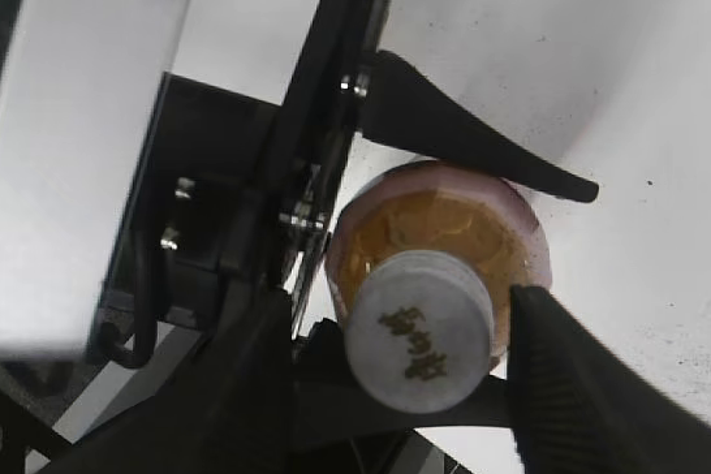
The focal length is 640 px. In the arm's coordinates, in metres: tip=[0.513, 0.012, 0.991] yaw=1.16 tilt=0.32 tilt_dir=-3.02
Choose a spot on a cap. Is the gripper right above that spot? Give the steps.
Cap: pixel (418, 347)
Spot straight below the gripper: (401, 339)
Error right in the image ≈ 0.004 m
Error up in the image ≈ 0.000 m
Image right, in the arm's axes = (cos(yaw), sin(yaw)) = (cos(1.16), sin(1.16)) = (0.399, 0.917)
Image up, in the arm's axes = (-sin(yaw), cos(yaw)) = (-0.917, 0.399)
Move = error right × image right + error up × image up = 0.004 × (0.399, 0.917) + 0.000 × (-0.917, 0.399) = (0.002, 0.004) m
New position = tip + move = (0.513, 0.012) + (0.002, 0.004) = (0.515, 0.016) m
Distance to move = √(0.002² + 0.004²) = 0.004 m
Lined up (within 0.02 m)? 0.004 < 0.02, so yes
